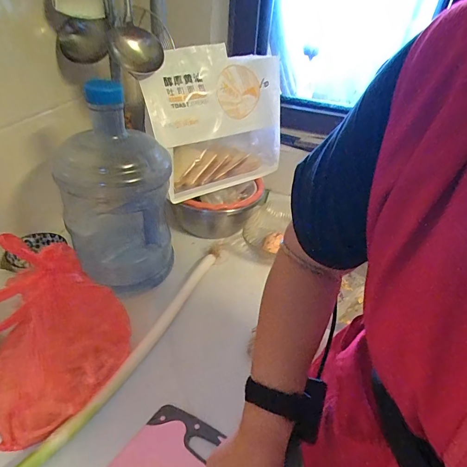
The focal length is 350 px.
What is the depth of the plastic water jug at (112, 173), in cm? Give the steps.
Edges: (112, 80), (115, 291)
Actual size ≈ 38.7 cm
Apparent size = √((115 − 112)² + (291 − 80)²) = 211 px
Distance from the camera = focal length × actual size / apparent size = 350 × 38.7 / 211 = 64.2 cm
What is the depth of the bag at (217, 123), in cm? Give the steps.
Edges: (209, 44), (209, 193)
Actual size ≈ 35.1 cm
Apparent size = 193 − 44 = 149 px
Distance from the camera = focal length × actual size / apparent size = 350 × 35.1 / 149 = 82.4 cm
